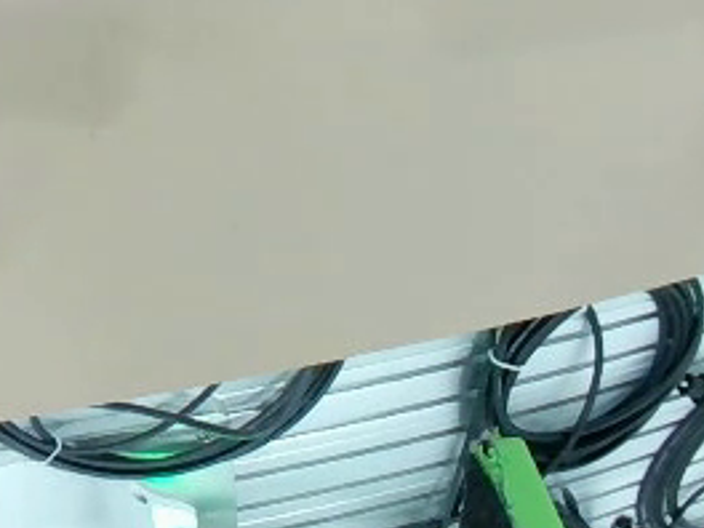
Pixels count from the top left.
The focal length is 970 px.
Pixel (148,470) to pixel (185,238), how far? Answer in centimeters. Tell me briefly.
Answer:
Roughly 26.2 centimeters in a straight line.
Pixel (289,305) to pixel (278,446), how far? Answer in centimeters. Tell me briefly.
Answer:
Roughly 26.5 centimeters in a straight line.
Pixel (441,521) to pixel (601,502), how far? Answer in centimeters. Tell me briefly.
Answer:
Roughly 16.7 centimeters in a straight line.
